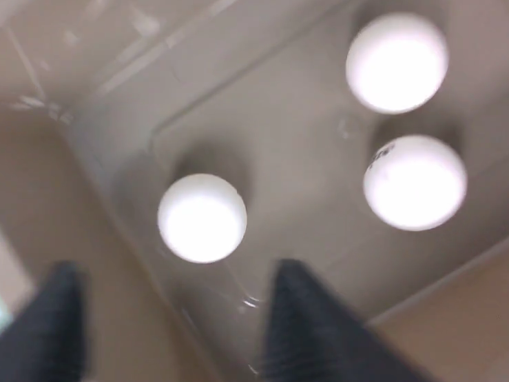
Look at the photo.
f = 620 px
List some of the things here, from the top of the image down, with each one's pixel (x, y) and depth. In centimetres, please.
1. white ball: [397, 62]; 25.2 cm
2. white ball: [415, 183]; 25.3 cm
3. white ball: [202, 218]; 25.7 cm

